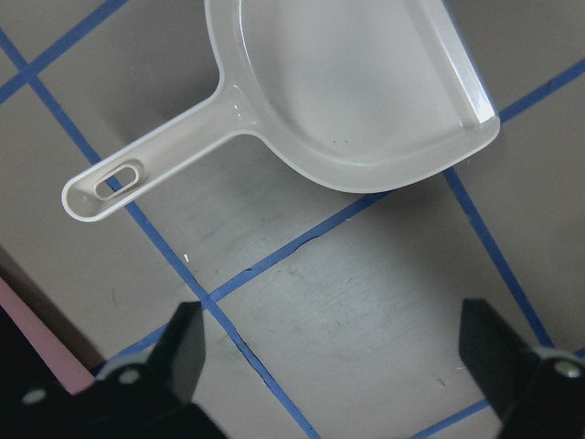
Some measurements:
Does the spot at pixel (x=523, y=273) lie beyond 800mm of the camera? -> no
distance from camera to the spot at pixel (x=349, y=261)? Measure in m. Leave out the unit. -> 0.363
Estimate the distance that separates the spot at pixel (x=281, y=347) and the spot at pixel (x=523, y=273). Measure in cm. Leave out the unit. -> 22.1
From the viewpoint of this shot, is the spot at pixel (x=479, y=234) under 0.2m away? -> no
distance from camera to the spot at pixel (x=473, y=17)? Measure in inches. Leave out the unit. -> 12.9
